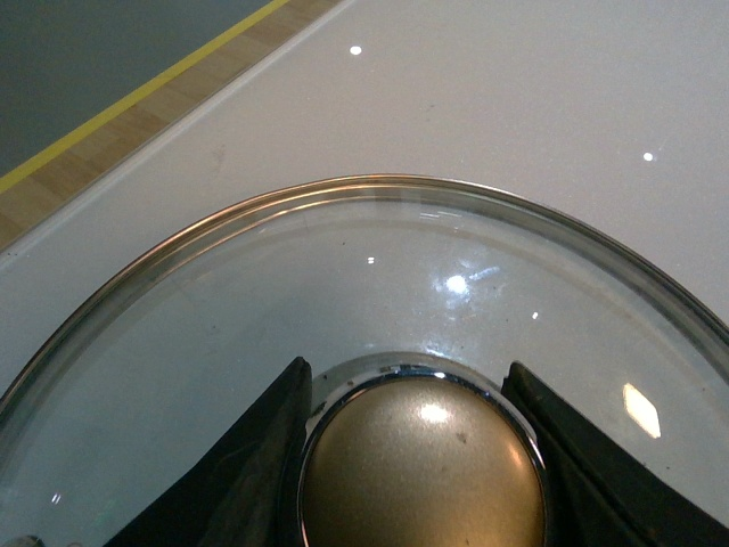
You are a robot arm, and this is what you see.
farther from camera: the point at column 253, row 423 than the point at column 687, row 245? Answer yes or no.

no

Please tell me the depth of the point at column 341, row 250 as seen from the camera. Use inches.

7.0 inches

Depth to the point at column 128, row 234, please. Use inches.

7.5 inches

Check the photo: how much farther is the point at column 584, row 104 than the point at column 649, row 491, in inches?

6.8 inches

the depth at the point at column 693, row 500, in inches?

5.3 inches

